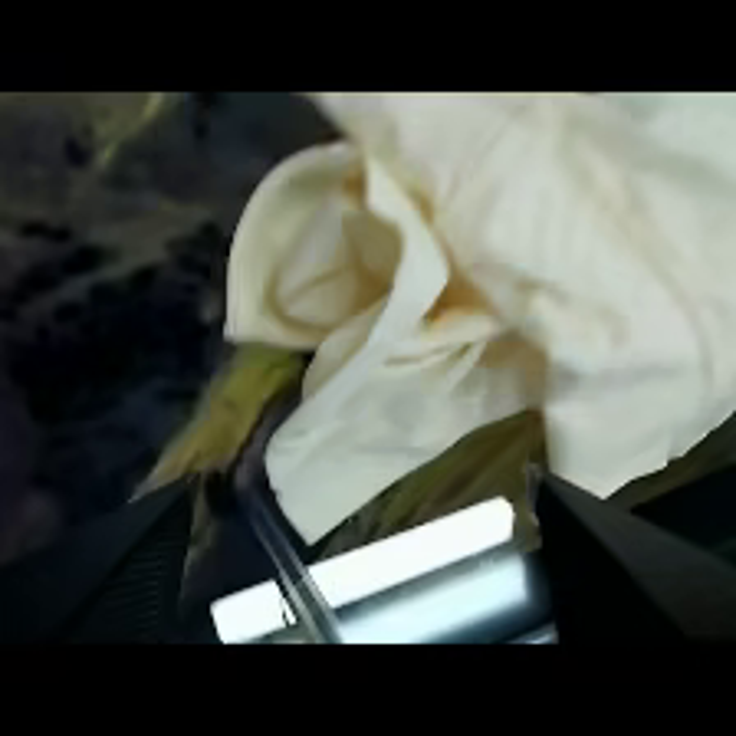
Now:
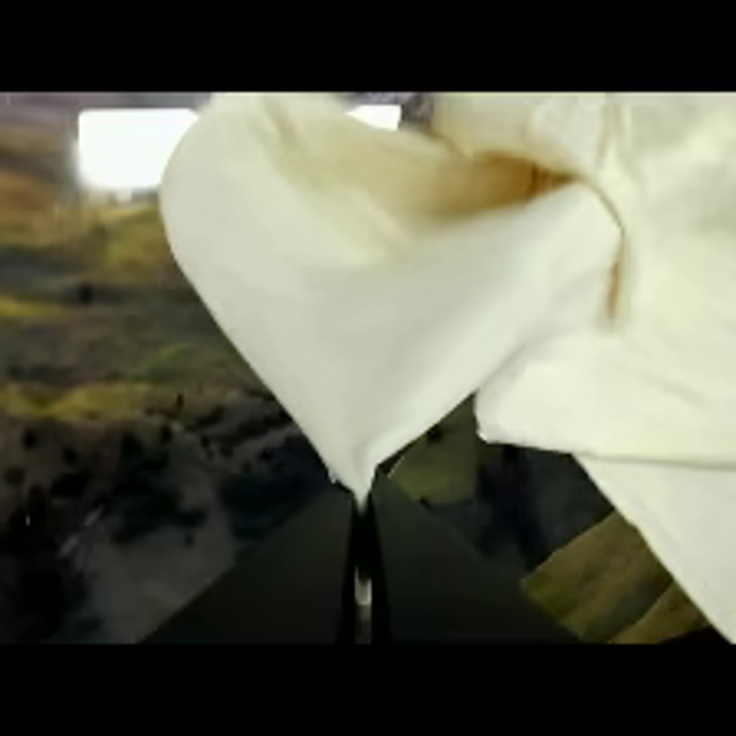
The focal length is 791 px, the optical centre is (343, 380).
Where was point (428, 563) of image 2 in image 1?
on the gripper
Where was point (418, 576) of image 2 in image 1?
on the gripper
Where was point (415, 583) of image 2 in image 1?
on the gripper
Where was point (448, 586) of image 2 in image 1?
on the gripper
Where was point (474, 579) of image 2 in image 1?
on the gripper
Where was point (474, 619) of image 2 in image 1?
on the gripper
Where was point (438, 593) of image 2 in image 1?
on the gripper
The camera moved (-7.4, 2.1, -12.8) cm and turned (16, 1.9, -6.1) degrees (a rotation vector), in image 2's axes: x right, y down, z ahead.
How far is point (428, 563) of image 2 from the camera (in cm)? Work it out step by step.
Match in image 1: it moves with the camera, so can't triangulate
Depth by eye: about 12.7 cm
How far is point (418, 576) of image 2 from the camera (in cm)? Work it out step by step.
Match in image 1: it moves with the camera, so can't triangulate
Depth by eye: about 12.6 cm
